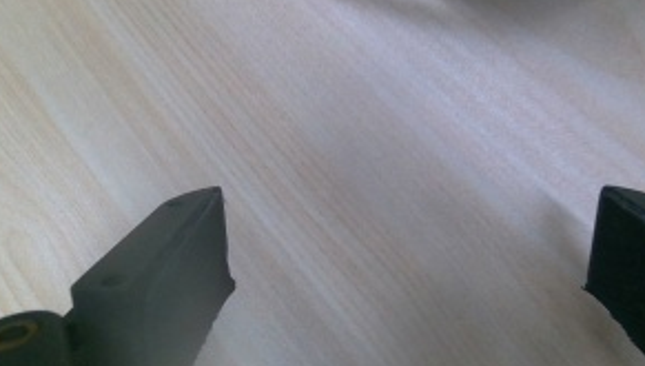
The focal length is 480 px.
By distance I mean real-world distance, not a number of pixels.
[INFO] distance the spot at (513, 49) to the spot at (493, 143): 2.5 cm
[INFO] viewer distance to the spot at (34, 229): 16.0 cm
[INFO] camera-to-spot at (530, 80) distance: 12.2 cm
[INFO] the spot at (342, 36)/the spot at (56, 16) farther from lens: The spot at (56, 16)
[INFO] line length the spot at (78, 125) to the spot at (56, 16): 3.8 cm
